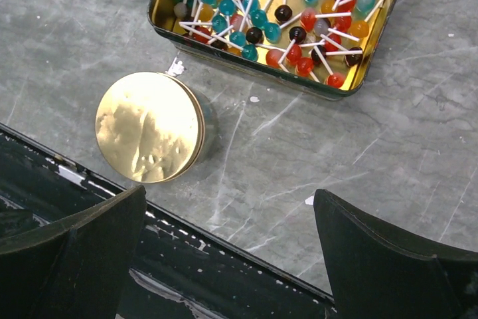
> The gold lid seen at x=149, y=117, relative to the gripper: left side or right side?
left
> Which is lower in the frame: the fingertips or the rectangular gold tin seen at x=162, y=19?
the fingertips
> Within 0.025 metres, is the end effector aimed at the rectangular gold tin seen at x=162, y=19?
no
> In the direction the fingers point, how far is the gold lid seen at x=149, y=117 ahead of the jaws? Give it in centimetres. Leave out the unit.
7.7
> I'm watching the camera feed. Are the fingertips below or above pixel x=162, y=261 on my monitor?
above
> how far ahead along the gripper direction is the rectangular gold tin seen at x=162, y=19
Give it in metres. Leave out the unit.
0.157
